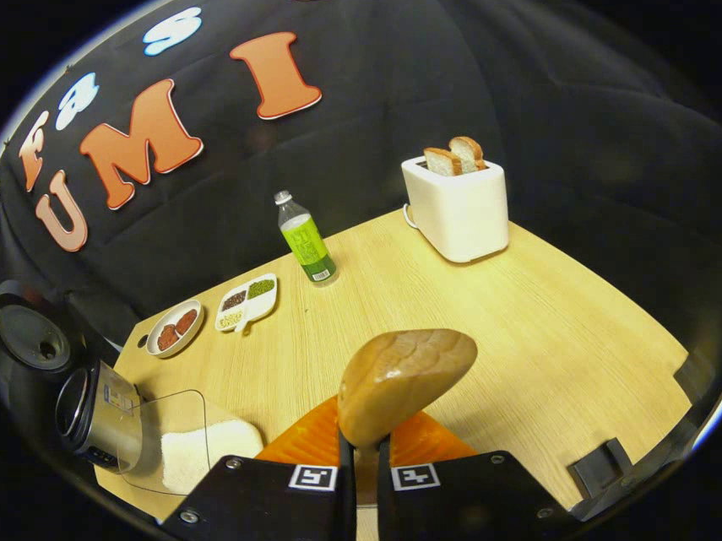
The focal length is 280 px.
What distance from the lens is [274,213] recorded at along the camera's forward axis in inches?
27.12

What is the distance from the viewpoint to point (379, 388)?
0.073m

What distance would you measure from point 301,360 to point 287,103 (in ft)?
2.107

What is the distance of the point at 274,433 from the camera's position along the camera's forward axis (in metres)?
0.269

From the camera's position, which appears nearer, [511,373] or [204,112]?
[511,373]

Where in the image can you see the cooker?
(73, 386)

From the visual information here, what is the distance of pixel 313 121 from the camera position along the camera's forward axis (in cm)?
57.1

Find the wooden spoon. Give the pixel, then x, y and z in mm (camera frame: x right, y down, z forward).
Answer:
(401, 381), at (12, 37, 72)

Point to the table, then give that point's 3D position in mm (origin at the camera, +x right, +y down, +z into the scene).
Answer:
(578, 318), at (274, 68, 253)

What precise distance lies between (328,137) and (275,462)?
70.6cm

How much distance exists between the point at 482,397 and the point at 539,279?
21.9 centimetres

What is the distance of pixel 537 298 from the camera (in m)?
0.312

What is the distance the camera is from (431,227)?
1.513 feet

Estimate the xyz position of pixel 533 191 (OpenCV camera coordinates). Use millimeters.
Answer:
(511, -269, 653)

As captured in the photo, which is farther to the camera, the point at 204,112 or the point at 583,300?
the point at 204,112

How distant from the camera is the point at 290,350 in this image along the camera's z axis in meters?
0.401

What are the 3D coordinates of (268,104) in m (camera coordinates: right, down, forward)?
(-0.225, -0.462, 0.514)

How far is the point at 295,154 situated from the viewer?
61.0 centimetres

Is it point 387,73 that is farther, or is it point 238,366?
point 387,73

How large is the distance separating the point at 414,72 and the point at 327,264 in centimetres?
62.2
